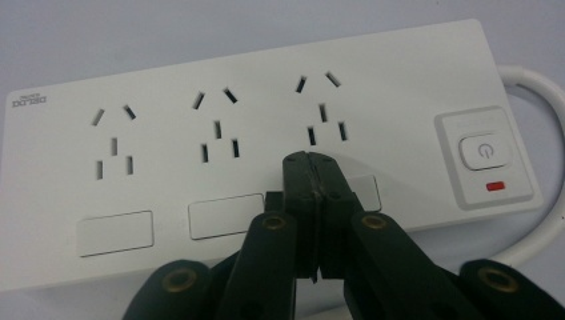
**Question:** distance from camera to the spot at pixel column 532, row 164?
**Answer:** Close to 134mm.

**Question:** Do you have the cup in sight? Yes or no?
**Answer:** no

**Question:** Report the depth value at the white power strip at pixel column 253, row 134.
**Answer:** Maybe 118mm.

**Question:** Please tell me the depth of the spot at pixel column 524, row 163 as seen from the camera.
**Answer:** Depth: 111mm.

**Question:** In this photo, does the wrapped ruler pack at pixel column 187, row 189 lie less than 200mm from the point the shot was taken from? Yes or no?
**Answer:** I can't spot any wrapped ruler pack.

